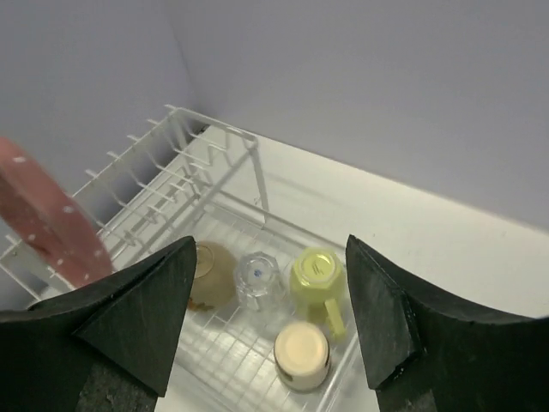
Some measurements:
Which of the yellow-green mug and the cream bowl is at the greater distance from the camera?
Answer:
cream bowl
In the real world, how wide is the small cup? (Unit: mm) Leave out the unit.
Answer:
65
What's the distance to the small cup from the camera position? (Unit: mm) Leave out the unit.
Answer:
398
